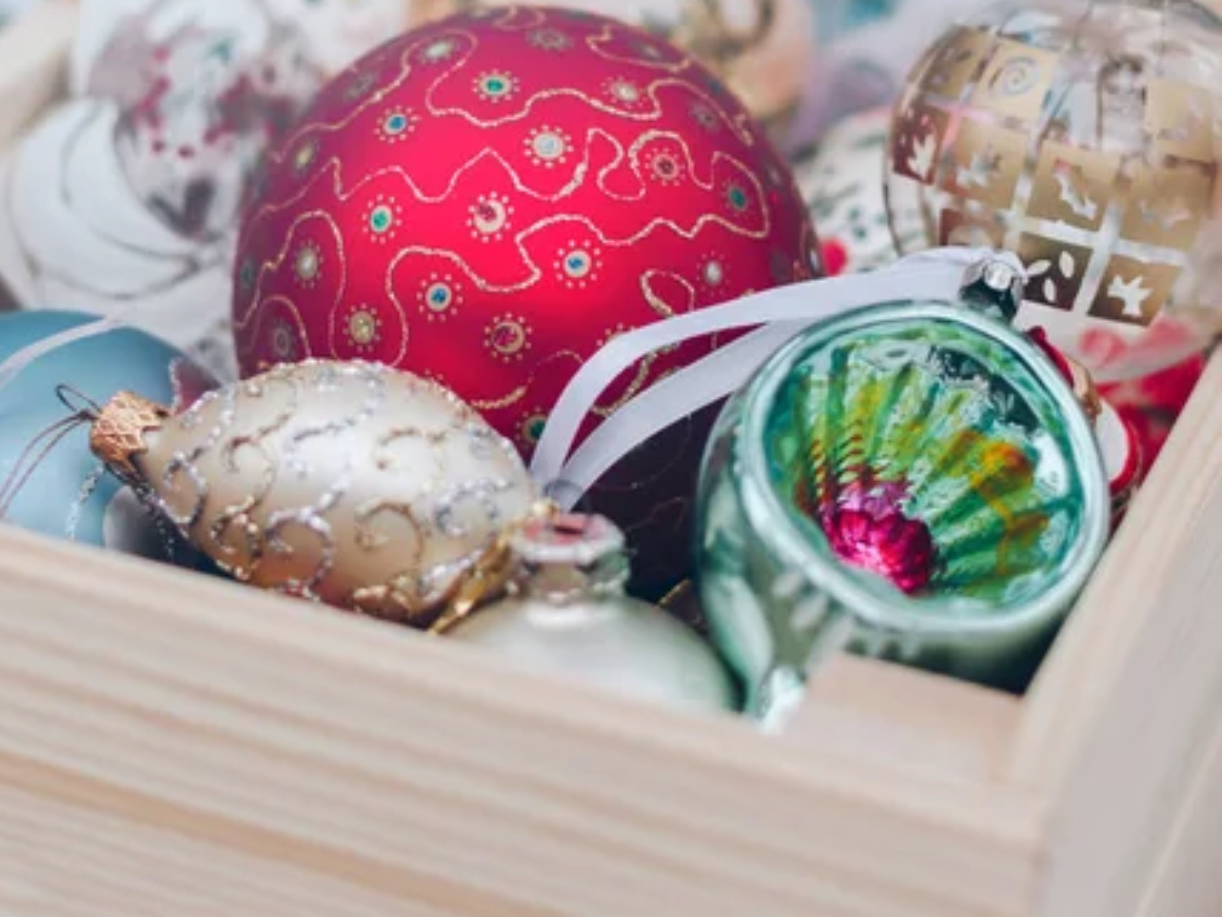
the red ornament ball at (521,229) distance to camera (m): 0.494
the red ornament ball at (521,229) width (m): 0.077
